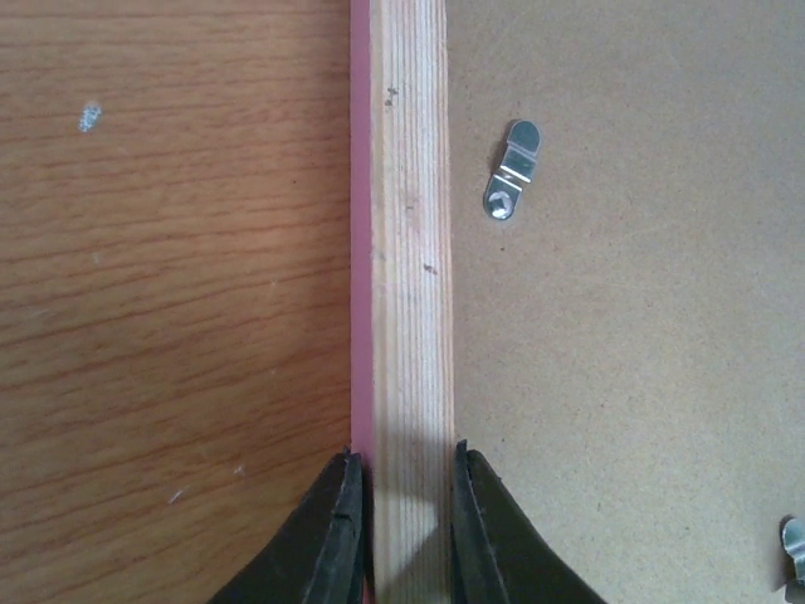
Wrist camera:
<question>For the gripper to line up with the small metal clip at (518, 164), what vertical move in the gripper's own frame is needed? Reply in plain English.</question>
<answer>5.3 centimeters up relative to the gripper axis.</answer>
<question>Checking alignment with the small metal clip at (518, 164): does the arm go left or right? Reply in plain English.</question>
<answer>Right, that's it.</answer>
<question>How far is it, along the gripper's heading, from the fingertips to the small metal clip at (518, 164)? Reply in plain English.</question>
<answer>It's 4.8 centimeters.</answer>
